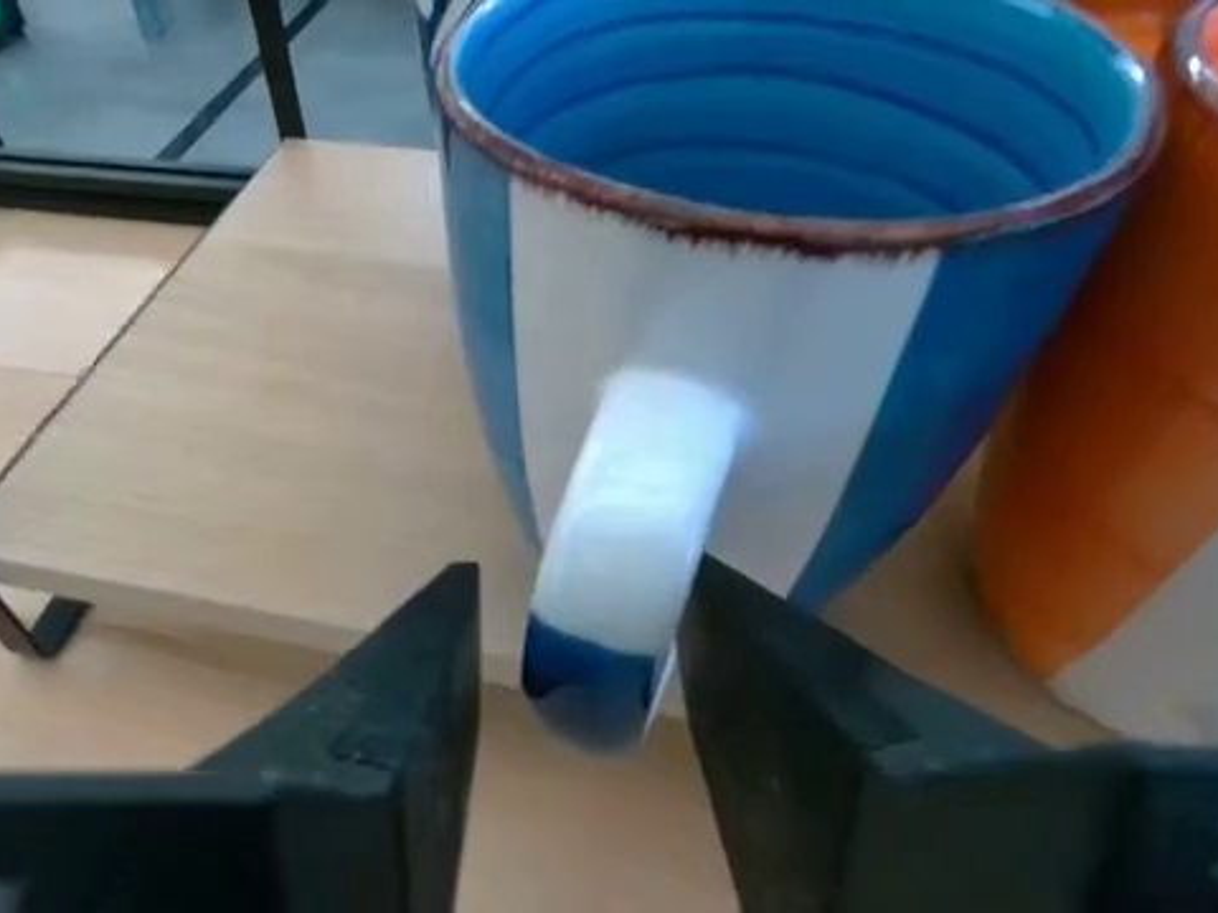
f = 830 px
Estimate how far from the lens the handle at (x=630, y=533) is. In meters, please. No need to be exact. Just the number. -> 0.09
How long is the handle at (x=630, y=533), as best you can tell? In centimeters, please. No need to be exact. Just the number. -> 4
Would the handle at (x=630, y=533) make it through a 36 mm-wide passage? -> yes
